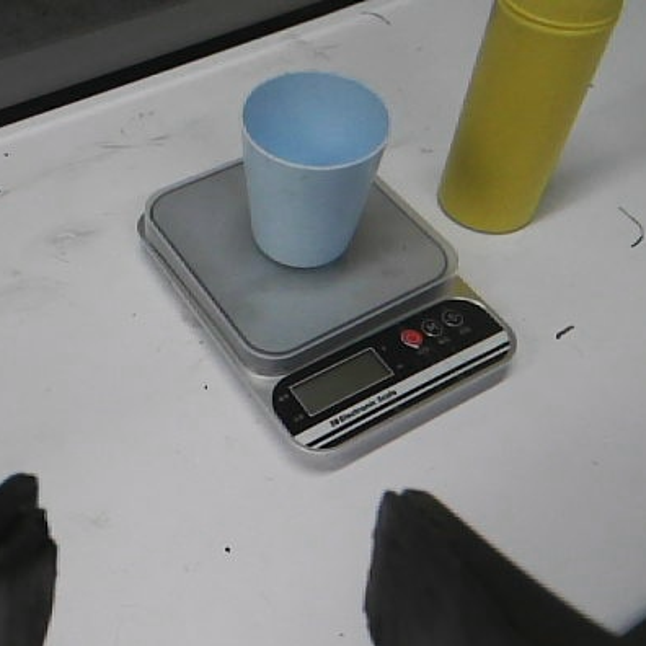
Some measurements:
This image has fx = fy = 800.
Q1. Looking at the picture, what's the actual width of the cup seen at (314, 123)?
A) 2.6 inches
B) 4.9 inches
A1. A

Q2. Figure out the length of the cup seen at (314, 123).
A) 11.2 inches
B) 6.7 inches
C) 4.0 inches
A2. C

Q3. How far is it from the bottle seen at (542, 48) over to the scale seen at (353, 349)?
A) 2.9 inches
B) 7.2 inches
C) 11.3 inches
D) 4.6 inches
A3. B

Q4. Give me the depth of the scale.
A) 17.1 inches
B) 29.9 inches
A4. A

